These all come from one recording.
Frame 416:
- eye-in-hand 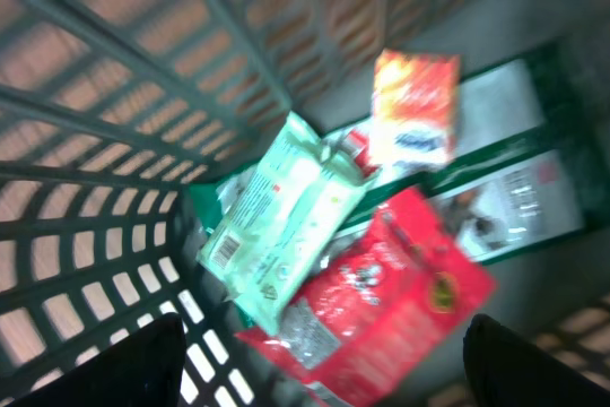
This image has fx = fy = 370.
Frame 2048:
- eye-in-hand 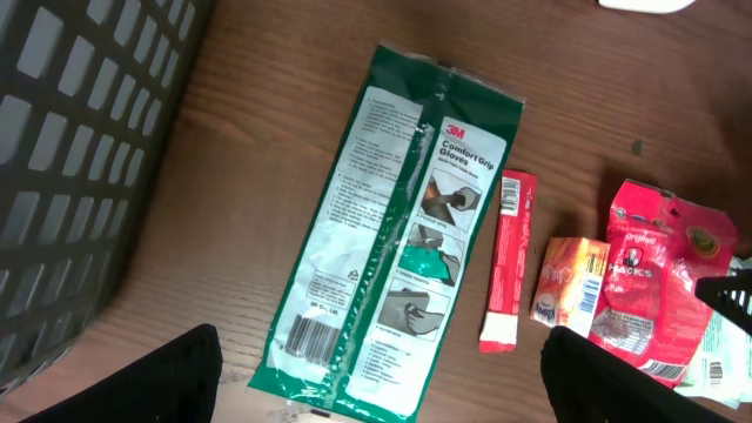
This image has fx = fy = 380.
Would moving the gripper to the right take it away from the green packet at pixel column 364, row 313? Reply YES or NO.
YES

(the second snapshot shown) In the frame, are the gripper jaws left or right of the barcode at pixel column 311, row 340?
right

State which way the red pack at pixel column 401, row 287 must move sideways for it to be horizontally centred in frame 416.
left

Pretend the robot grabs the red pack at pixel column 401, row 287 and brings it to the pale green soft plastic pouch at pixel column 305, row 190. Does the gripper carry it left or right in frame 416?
left

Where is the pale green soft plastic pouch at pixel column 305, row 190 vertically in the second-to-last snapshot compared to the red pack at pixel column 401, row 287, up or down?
up

